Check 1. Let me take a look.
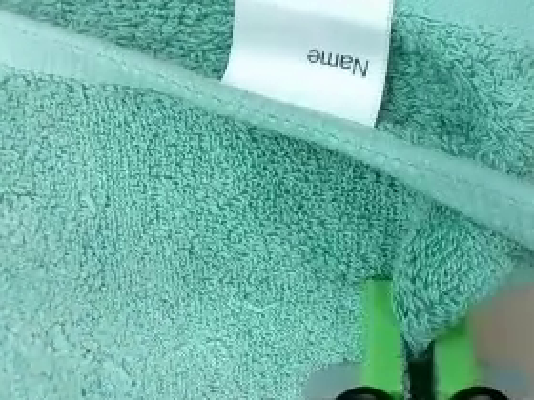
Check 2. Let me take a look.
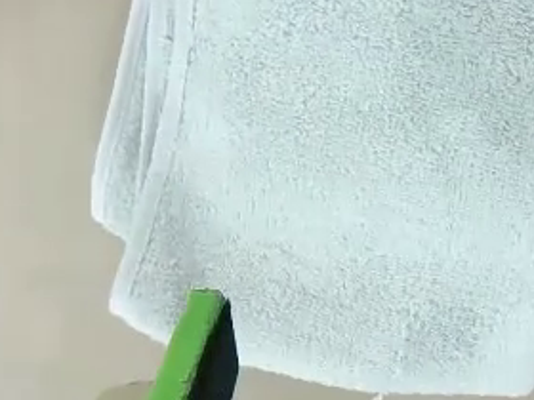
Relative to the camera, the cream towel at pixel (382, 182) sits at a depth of 21.2 cm.
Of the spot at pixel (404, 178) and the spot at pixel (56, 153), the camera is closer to the spot at pixel (404, 178).
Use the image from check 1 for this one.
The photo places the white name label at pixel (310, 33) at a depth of 12.9 cm.
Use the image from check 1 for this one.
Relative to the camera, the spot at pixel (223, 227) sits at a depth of 14.7 cm.
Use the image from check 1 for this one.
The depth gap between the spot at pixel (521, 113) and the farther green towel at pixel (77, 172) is 3.5 cm.
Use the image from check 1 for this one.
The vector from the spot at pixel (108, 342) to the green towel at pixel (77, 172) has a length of 4.6 cm.
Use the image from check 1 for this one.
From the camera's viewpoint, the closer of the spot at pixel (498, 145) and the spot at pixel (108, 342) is the spot at pixel (498, 145).
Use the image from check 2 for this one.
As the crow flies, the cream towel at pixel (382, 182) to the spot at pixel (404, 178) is 0.7 cm.
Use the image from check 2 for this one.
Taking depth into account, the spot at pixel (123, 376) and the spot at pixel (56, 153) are 13.0 cm apart.
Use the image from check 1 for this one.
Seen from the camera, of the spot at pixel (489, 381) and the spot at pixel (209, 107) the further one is the spot at pixel (209, 107).
